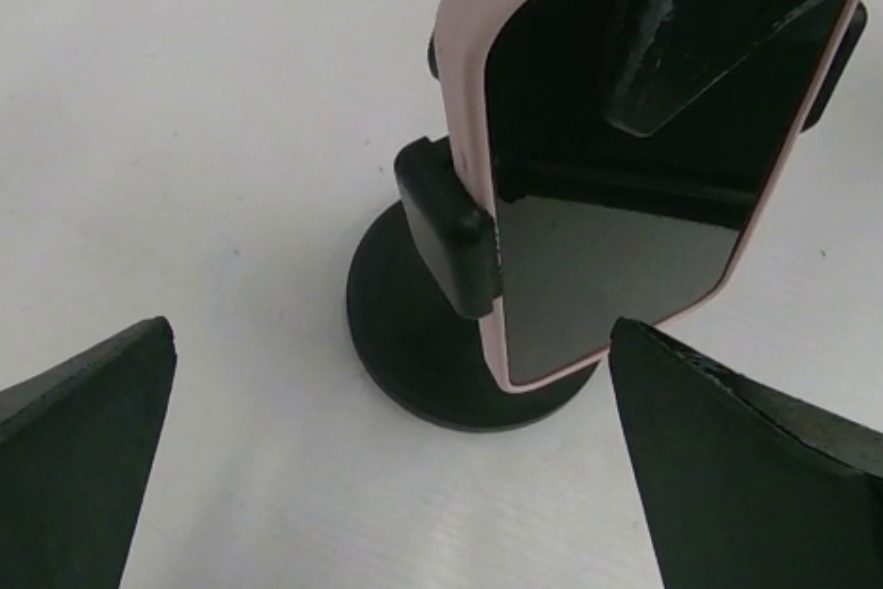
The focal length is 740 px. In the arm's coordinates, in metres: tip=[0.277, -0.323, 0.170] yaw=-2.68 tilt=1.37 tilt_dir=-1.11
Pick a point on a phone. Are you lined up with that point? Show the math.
Phone: pixel (616, 222)
Where the gripper would land if it went straight down: (386, 481)
Error right in the image ≈ 0.046 m
Error up in the image ≈ 0.022 m
Image right, in the arm's axes = (cos(yaw), sin(yaw)) = (cos(-2.68), sin(-2.68)) = (-0.895, -0.445)
Image up, in the arm's axes = (-sin(yaw), cos(yaw)) = (0.445, -0.895)
Move = error right × image right + error up × image up = 0.046 × (-0.895, -0.445) + 0.022 × (0.445, -0.895) = (-0.031, -0.040) m
Goal = tip + move = (0.277, -0.323) + (-0.031, -0.040) = (0.246, -0.363) m
Length of the move = √((-0.031)² + (-0.040)²) = 0.051 m
Lined up (within 0.02 m)? 0.051 ≥ 0.02, so no
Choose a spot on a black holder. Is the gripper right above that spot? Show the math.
Black holder: pixel (428, 367)
Where the gripper would land if it went straight down: (386, 481)
Error right in the image ≈ 0.016 m
Error up in the image ≈ 0.041 m
Image right, in the arm's axes = (cos(yaw), sin(yaw)) = (cos(-2.68), sin(-2.68)) = (-0.895, -0.445)
Image up, in the arm's axes = (-sin(yaw), cos(yaw)) = (0.445, -0.895)
Move = error right × image right + error up × image up = 0.016 × (-0.895, -0.445) + 0.041 × (0.445, -0.895) = (0.004, -0.044) m
Goal = tip + move = (0.277, -0.323) + (0.004, -0.044) = (0.281, -0.367) m
Length of the move = √(0.004² + (-0.044)²) = 0.044 m
Lined up (within 0.02 m)? 0.044 ≥ 0.02, so no
